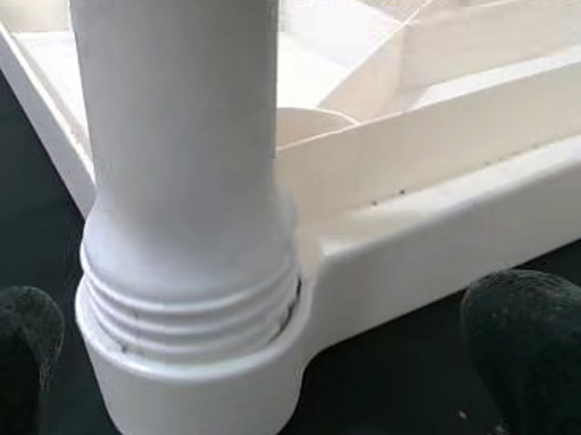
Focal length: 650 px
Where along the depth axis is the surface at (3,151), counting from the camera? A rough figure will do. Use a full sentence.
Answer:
The depth of the surface at (3,151) is 11 inches.
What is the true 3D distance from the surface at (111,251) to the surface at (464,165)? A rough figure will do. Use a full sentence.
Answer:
The 3D distance between the surface at (111,251) and the surface at (464,165) comes to 5 inches.
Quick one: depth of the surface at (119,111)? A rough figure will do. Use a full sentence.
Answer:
In this image, the depth of the surface at (119,111) is roughly 4 inches.
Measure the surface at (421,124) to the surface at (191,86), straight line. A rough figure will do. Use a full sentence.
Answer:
The Euclidean distance from the surface at (421,124) to the surface at (191,86) measures 4 inches.
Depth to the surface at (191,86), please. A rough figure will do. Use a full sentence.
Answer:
The distance from the camera to the surface at (191,86) is 4 inches.
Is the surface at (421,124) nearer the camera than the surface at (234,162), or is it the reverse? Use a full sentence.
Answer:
Of the surface at (421,124) and the surface at (234,162), nearest the camera position is the surface at (234,162).
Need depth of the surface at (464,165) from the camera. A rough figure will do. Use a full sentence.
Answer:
The scene depth at the surface at (464,165) is 8 inches.
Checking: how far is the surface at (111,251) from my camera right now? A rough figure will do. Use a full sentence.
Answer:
From the look of it, the surface at (111,251) is 5 inches from the camera.
